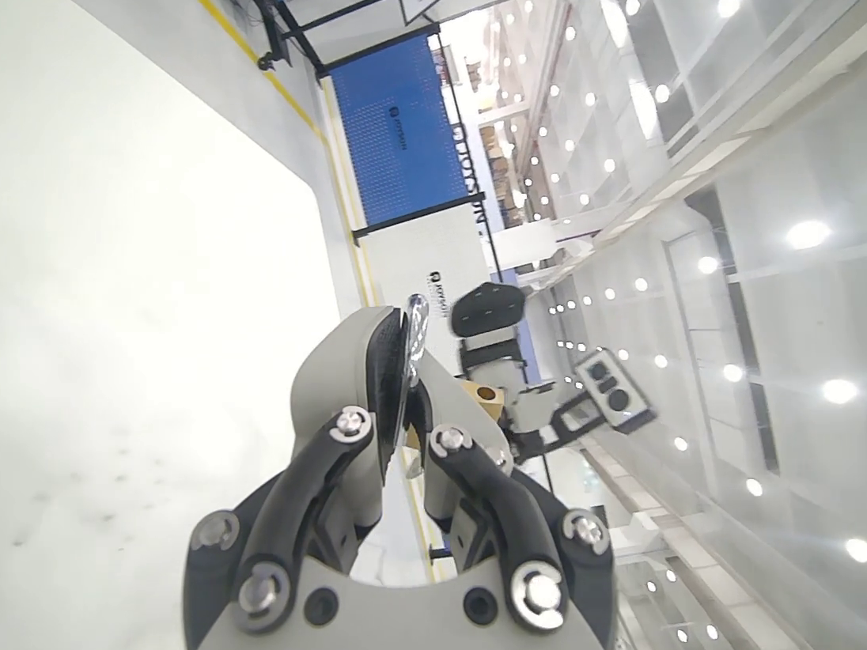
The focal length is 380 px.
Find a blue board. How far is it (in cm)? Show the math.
Location: (398, 131)
Endpoints: (378, 51), (417, 211)
Span in pixels = √((417 − 378)² + (211 − 51)²) = 165 px
Real span ≈ 129.2 cm
Depth = focal length × real span ÷ span in pixels = 380 × 129.2 ÷ 165 = 297.6 cm
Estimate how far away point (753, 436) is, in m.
5.36
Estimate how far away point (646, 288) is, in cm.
680.5
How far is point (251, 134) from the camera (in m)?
1.81
